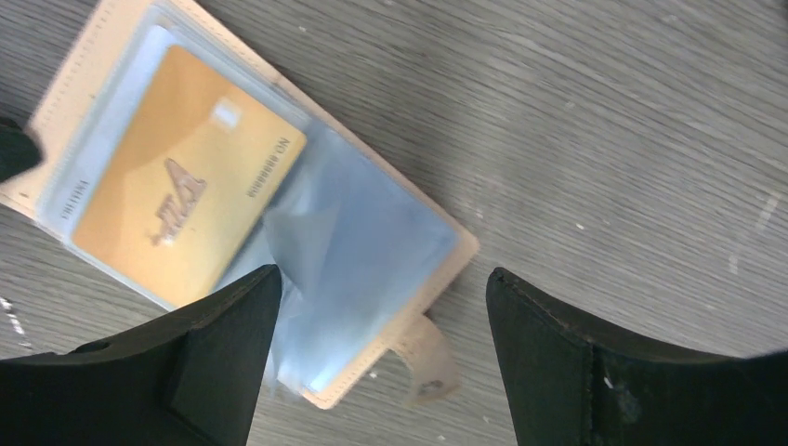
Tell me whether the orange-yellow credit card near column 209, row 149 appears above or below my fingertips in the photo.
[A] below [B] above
B

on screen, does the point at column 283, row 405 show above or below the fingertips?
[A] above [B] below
B

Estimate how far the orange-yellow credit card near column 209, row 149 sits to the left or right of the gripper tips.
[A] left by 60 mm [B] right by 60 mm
A

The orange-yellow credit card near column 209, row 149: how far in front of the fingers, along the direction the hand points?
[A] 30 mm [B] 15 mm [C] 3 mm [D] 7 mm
A

